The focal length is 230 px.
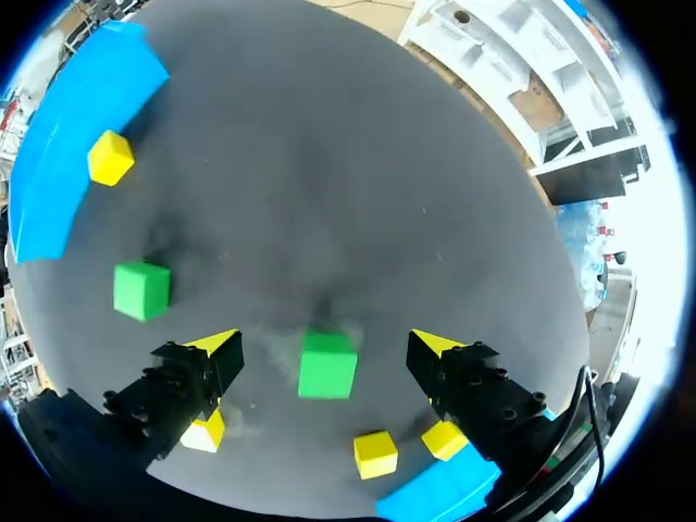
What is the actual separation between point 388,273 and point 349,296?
28mm

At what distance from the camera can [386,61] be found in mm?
137

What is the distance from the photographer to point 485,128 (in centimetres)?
14.6

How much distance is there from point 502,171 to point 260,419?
27.8cm

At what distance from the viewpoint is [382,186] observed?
13.8 cm

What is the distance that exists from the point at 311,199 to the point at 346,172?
0.03 meters

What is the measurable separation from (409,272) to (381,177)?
6.2cm

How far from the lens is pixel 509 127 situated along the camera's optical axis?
82.6cm

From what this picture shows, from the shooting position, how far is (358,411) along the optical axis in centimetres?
14.0

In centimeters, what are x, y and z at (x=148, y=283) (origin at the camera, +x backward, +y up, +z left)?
(-10.3, -1.8, 11.1)

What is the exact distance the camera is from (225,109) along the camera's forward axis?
12.6 centimetres

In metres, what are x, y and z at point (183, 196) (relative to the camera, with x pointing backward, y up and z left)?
(-0.125, 0.038, 0.100)

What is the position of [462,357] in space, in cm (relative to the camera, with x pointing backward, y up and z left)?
(-6.5, -3.6, -4.4)

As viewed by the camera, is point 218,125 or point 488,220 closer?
point 218,125

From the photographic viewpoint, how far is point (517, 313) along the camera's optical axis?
0.15m

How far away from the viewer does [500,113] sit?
2.591 ft

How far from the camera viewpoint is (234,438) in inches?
5.13

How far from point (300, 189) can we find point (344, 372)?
10.6cm

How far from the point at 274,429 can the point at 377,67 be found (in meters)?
0.29
